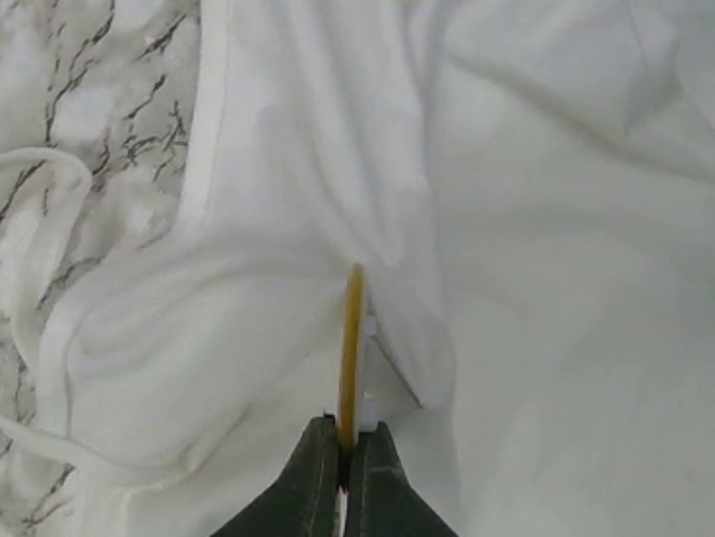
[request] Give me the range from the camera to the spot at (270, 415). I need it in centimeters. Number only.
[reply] 21.5
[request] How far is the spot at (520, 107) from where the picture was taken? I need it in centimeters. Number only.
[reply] 21.2
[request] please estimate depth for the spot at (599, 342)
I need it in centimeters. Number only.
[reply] 22.2
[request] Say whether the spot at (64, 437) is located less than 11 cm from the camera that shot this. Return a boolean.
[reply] False
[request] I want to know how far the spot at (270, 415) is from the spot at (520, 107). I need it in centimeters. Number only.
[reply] 11.1
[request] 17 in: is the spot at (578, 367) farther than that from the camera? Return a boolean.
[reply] False
